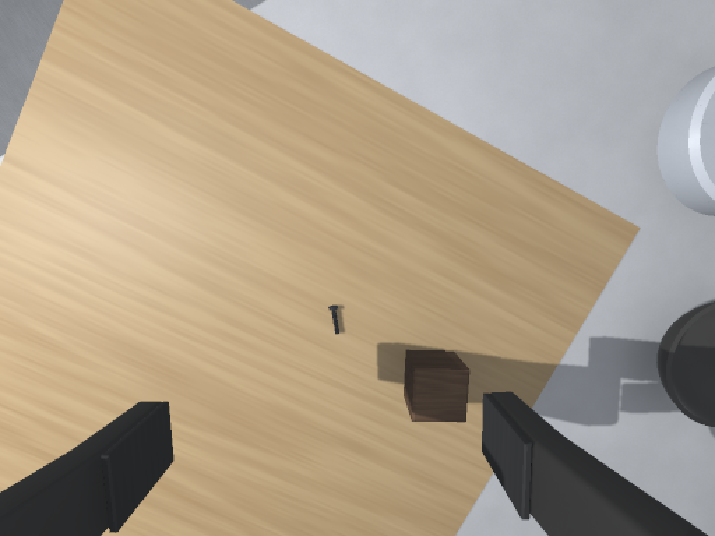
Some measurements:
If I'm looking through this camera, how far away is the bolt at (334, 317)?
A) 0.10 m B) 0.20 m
B
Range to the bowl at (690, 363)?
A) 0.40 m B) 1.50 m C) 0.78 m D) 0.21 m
D
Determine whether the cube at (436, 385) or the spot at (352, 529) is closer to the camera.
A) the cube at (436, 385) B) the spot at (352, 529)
A
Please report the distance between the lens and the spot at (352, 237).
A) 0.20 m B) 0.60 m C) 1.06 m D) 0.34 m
A
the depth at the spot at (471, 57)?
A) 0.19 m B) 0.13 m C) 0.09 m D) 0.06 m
A
